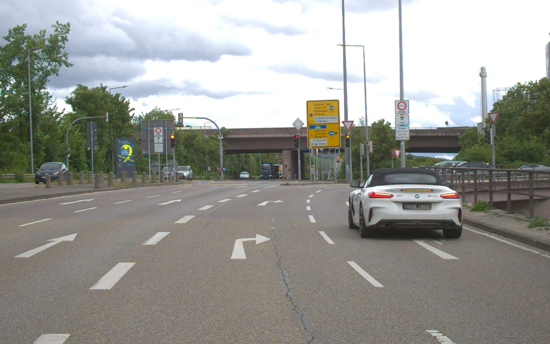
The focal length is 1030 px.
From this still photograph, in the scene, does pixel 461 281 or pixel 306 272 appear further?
pixel 306 272

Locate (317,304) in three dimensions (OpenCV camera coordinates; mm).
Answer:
(442, 1368, 10675)

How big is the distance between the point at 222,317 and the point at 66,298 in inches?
85.0

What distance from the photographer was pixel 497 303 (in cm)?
1072

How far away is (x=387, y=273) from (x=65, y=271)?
14.0 ft

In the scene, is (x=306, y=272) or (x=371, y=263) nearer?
(x=306, y=272)

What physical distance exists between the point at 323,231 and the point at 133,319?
11.3 metres

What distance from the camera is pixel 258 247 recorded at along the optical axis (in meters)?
17.4

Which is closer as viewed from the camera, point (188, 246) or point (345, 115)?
point (188, 246)

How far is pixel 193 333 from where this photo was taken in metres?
8.82

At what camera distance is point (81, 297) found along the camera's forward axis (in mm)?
11015

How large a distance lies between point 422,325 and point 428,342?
905 mm

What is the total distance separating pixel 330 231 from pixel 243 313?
10693mm

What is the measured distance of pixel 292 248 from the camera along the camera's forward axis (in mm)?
17058

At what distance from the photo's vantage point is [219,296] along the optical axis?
1125 centimetres

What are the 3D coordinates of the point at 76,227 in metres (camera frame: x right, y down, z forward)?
(-4.21, 1.17, 21.82)

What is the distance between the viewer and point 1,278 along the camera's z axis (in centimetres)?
1270

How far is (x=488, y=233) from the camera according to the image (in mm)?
20554

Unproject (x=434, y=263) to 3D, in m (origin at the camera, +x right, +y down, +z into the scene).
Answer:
(2.31, 1.32, 14.87)

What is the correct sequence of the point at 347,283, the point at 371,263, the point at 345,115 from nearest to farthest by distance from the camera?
the point at 347,283, the point at 371,263, the point at 345,115

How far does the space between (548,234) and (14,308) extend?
36.4ft

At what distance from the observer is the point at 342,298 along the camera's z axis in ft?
36.8

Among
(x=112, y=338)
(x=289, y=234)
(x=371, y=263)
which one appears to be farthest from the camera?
(x=289, y=234)
